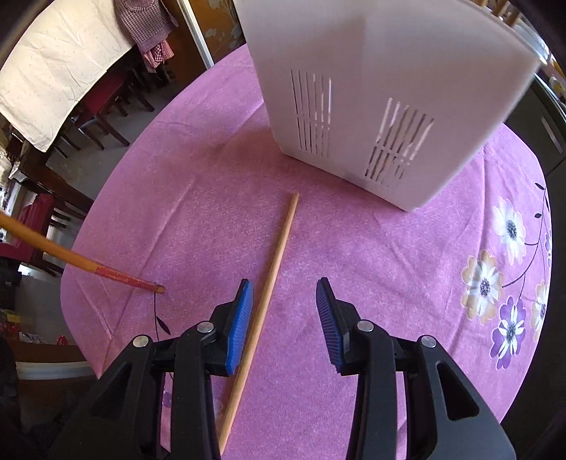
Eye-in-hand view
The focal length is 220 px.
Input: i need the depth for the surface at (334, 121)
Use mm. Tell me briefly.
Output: The surface at (334, 121) sits about 113 millimetres away.
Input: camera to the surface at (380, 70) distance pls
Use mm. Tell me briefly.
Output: Roughly 65 millimetres.
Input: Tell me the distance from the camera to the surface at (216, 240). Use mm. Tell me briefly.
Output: About 170 millimetres.
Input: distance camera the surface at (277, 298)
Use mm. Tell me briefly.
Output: The depth is 150 millimetres.
